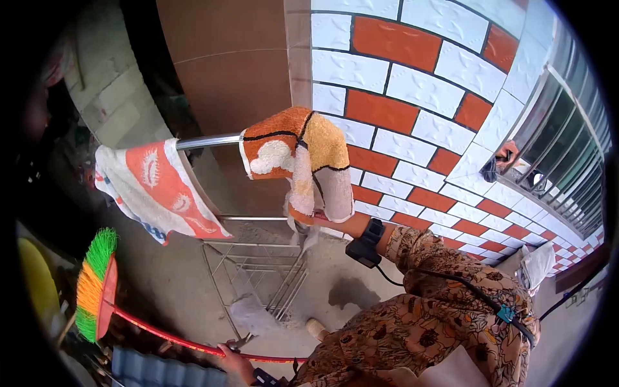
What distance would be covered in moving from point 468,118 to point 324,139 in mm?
470

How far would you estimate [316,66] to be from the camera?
0.46 metres

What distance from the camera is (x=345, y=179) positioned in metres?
0.26

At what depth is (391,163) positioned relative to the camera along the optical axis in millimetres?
655

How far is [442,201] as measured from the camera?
710mm

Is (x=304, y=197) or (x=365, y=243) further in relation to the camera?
(x=365, y=243)

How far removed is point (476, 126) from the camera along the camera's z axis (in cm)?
39.5

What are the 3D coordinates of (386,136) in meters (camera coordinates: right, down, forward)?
(0.224, -0.190, 0.575)

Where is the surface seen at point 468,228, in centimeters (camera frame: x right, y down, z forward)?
(80.7, 16.5, 80.3)

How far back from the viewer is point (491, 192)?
547 millimetres

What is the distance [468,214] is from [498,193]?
0.690 feet

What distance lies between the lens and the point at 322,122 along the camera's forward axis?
21.3 cm

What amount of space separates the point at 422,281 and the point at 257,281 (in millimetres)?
1160

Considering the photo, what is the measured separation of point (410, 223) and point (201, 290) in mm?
1450

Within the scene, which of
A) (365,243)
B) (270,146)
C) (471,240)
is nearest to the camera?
(270,146)

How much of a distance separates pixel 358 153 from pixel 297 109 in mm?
515

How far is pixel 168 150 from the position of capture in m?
0.22

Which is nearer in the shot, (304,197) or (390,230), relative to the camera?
(304,197)

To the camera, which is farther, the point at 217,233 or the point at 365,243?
the point at 217,233

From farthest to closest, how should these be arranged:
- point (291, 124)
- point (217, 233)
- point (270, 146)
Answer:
point (217, 233) > point (270, 146) > point (291, 124)

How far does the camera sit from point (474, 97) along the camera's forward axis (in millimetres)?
338

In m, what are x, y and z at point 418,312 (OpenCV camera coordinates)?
(0.124, 0.140, 0.185)

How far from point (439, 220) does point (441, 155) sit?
1.398 feet
